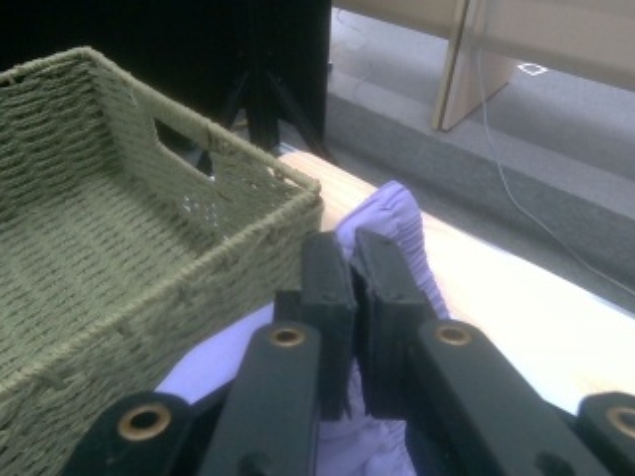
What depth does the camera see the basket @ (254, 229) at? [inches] 7 inches
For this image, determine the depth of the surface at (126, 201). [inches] 15 inches
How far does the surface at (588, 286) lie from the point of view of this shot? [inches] 48 inches
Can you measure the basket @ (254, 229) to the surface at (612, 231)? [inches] 56 inches
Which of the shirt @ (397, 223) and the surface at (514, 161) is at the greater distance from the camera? the surface at (514, 161)
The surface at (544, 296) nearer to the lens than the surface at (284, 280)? no
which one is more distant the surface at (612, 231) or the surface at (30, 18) the surface at (612, 231)
